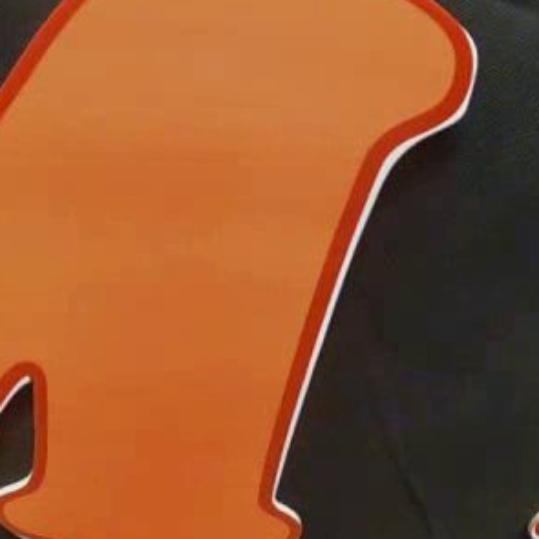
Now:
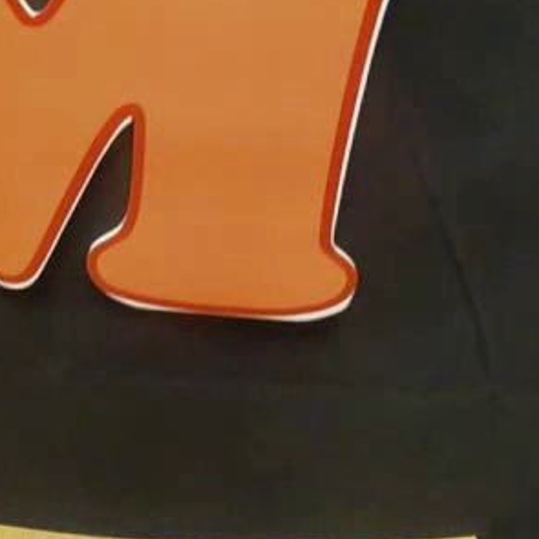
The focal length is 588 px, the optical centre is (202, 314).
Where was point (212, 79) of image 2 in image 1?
[129, 330]
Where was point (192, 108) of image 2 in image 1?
[104, 363]
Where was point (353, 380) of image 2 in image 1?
out of view
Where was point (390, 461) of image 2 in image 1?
out of view
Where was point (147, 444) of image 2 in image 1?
out of view
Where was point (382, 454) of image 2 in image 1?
out of view
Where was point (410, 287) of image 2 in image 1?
[361, 526]
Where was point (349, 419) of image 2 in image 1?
out of view
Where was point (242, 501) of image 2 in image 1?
out of view
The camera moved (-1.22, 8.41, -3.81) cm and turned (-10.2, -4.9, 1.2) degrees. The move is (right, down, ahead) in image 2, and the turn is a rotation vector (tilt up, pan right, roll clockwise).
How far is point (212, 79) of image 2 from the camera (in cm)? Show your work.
In image 1: (129, 330)
Lens distortion: too large to triangulate
Depth: about 23.0 cm
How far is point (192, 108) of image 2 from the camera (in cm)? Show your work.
In image 1: (104, 363)
Lens distortion: too large to triangulate
Depth: about 23.9 cm
